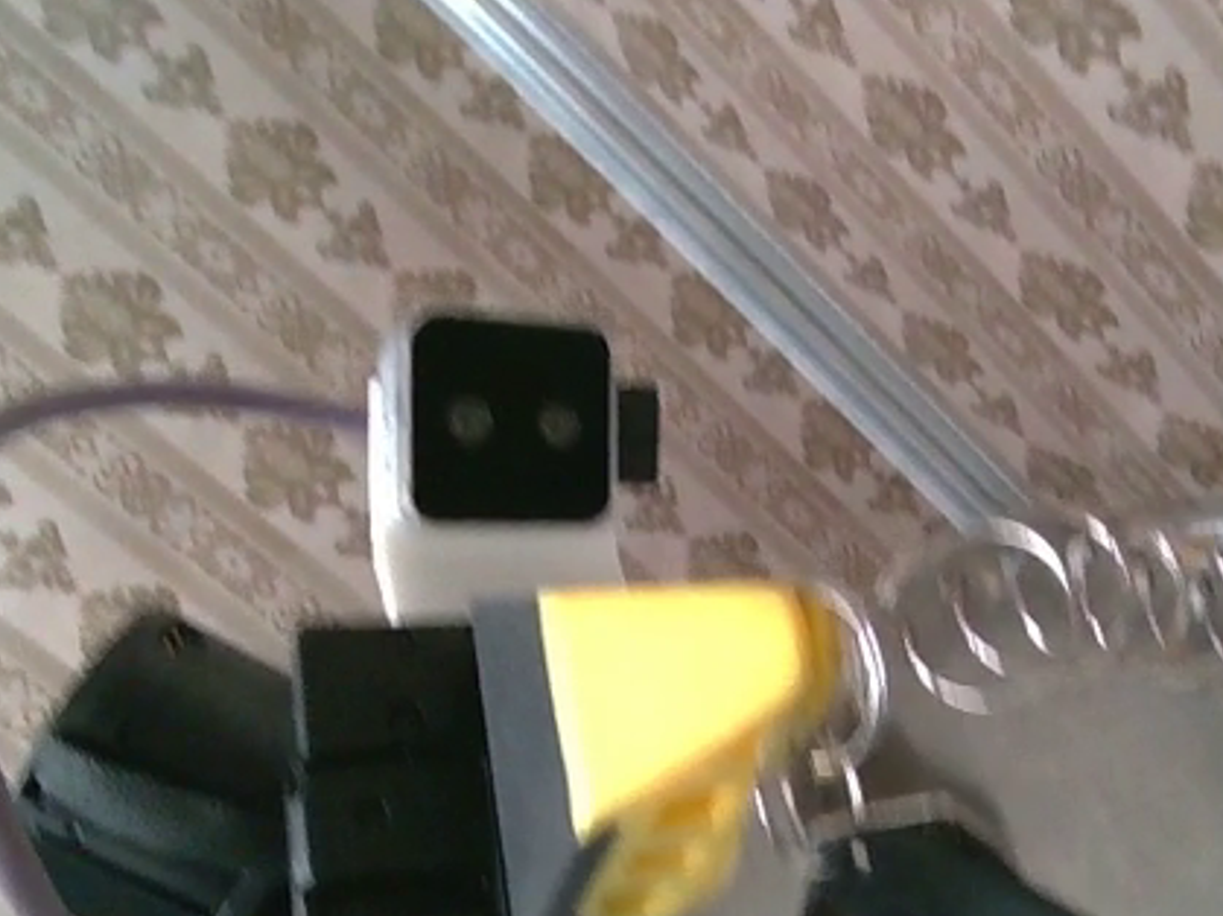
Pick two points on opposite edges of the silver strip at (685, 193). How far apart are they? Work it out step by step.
True span ~ 5.2 cm
Opposite edges: (655, 224), (707, 172)
Apparent span = sqrt((707 - 655)**2 + (224 - 172)**2) = 74 px
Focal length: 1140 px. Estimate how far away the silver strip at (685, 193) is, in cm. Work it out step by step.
Distance from the camera = focal length * true span / apparent span = 1140 * 5.2 / 74 = 80.1 cm
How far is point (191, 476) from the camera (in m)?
0.715
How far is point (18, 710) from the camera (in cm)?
67.7
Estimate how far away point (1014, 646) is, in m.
0.150
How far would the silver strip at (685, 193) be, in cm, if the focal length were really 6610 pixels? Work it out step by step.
Distance from the camera = focal length * true span / apparent span = 6610 * 5.2 / 74 = 464.5 cm
